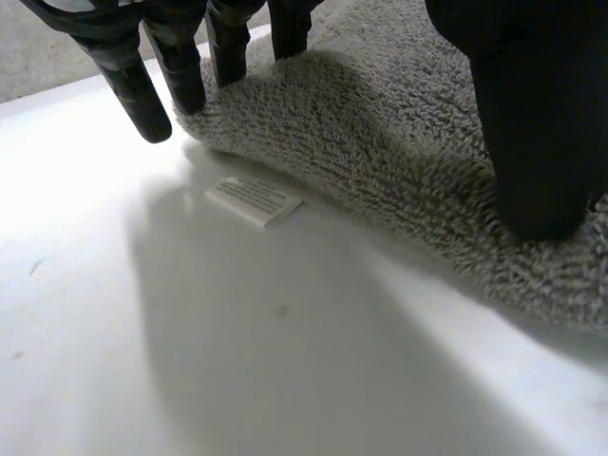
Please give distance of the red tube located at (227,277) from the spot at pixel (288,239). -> This image doesn't seem to have a red tube in it.
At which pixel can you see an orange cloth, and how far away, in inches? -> This image doesn't seem to have an orange cloth in it.
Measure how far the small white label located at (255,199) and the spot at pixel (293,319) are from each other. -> approximately 4.3 inches
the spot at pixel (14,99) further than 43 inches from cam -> no
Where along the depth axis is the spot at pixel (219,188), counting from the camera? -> approximately 11.6 inches
